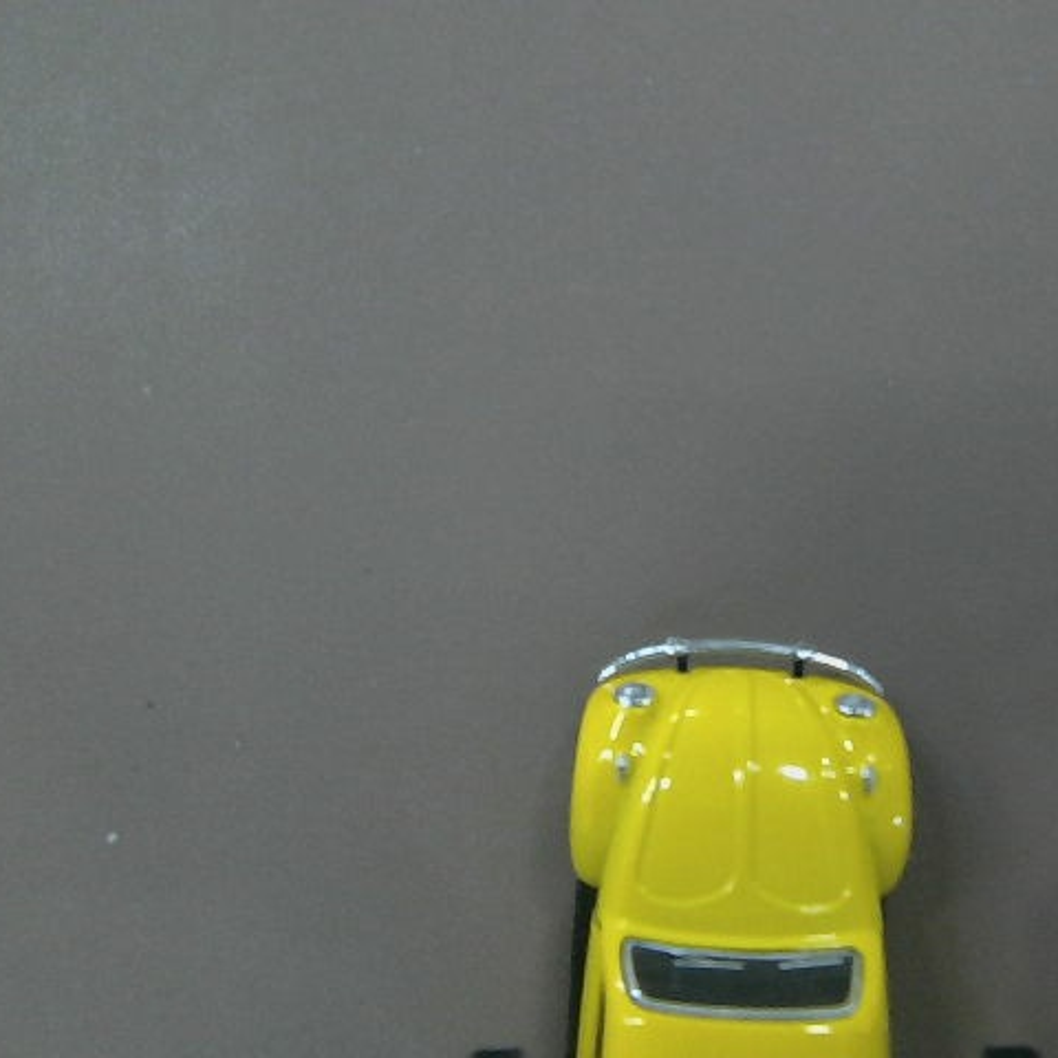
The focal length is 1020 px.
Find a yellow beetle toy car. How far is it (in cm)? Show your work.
Location: (741, 816)
Opposite edges: (571, 848), (911, 848)
Size in pixels = 911 - 571 = 340 px
Physical size ≈ 4.8 cm
Depth = focal length × physical size / size in pixels = 1020 × 4.8 / 340 = 14.4 cm
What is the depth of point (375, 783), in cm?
16.5
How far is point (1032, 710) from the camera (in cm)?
16.8
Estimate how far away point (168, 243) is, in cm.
17.5
